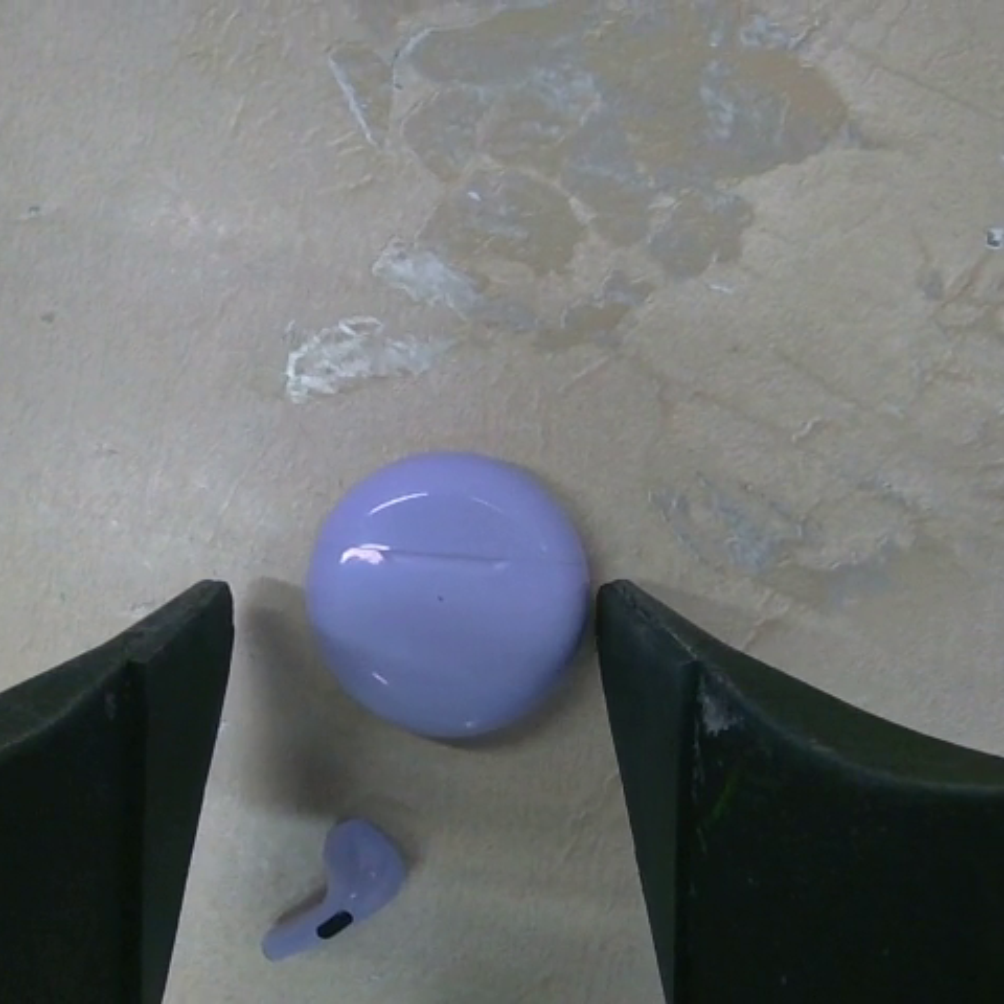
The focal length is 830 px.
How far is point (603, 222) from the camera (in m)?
0.155
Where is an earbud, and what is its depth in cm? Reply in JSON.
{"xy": [367, 869], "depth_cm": 14.6}
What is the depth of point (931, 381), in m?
0.148
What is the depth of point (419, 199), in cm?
15.9
